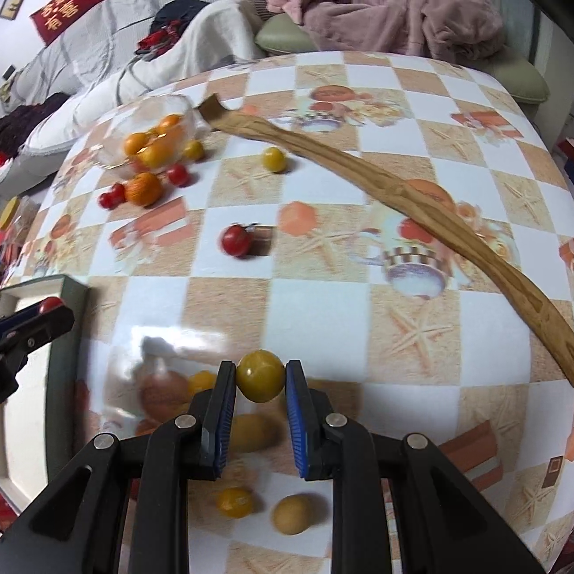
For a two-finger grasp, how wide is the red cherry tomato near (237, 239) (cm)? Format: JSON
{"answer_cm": 2.2}
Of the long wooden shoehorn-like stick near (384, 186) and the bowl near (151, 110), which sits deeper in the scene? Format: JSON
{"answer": "bowl"}
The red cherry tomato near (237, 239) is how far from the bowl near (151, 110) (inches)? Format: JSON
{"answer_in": 9.7}
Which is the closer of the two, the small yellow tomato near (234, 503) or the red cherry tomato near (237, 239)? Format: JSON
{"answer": "small yellow tomato"}
